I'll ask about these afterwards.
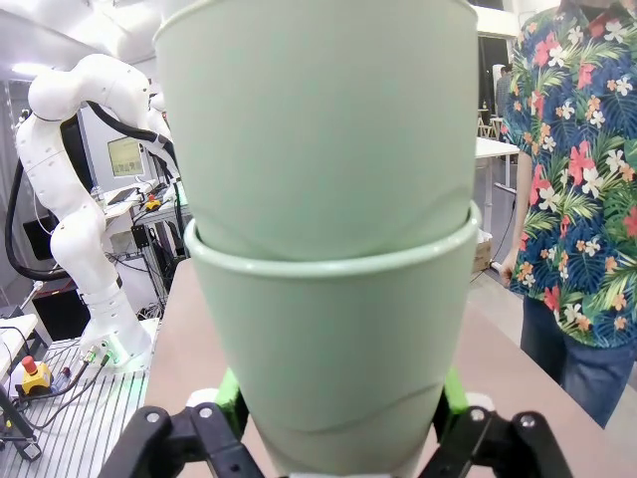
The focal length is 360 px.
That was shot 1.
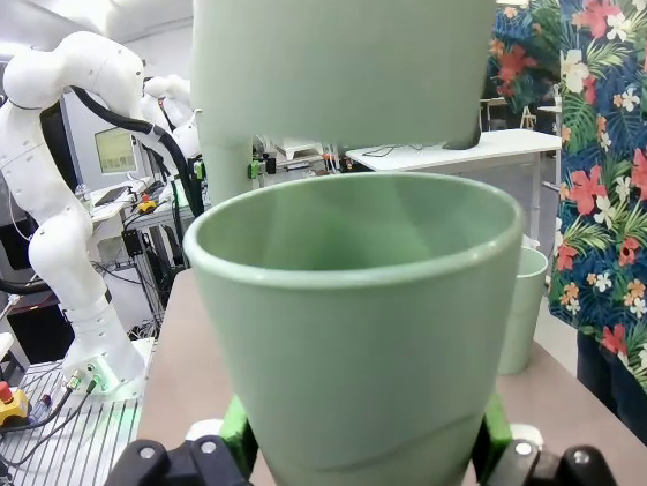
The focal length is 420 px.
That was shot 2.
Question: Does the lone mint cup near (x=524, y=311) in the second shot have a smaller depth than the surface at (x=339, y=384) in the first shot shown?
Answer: No

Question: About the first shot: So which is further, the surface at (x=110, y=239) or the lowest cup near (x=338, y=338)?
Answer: The surface at (x=110, y=239)

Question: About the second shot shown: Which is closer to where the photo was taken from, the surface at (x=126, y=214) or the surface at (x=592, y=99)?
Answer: The surface at (x=592, y=99)

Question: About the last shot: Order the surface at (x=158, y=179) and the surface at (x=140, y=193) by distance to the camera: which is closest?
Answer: The surface at (x=140, y=193)

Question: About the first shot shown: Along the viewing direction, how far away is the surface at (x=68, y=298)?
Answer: 179.3 centimeters

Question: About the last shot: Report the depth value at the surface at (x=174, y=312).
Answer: 83.2 centimeters

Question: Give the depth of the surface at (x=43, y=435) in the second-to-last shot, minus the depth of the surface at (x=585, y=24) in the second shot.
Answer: 11.8 centimeters

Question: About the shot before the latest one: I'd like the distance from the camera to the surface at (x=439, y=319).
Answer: 7.2 centimeters

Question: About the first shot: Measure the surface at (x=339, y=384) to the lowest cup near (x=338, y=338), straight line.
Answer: 1.4 centimeters

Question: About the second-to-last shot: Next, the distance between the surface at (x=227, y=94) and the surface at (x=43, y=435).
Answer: 92.8 centimeters

